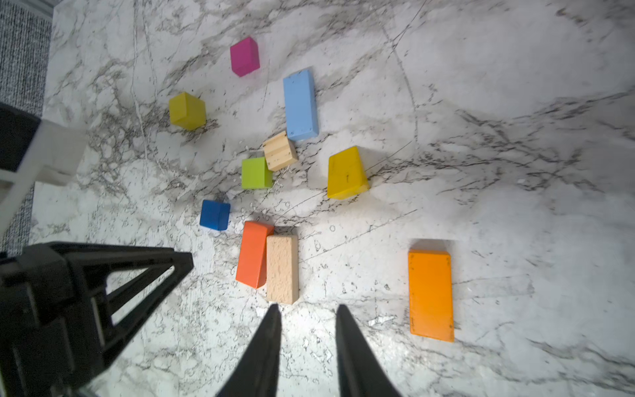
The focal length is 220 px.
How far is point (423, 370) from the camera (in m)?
0.175
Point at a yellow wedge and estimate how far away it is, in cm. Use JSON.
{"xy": [345, 174], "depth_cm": 18.2}
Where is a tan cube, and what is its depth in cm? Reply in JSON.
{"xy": [280, 150], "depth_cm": 22.6}
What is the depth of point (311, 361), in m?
0.212
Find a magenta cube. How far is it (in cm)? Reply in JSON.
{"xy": [245, 57], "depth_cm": 25.1}
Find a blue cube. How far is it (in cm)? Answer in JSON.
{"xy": [215, 214], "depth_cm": 25.3}
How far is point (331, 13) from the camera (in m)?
0.228
